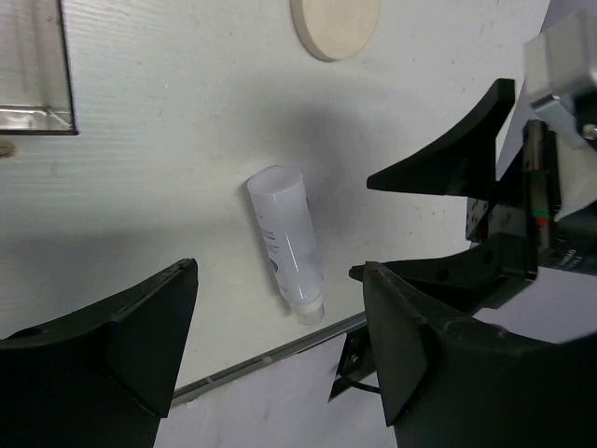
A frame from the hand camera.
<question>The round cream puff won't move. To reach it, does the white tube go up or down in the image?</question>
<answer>Up</answer>
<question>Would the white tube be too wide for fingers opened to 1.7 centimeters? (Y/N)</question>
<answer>Y</answer>
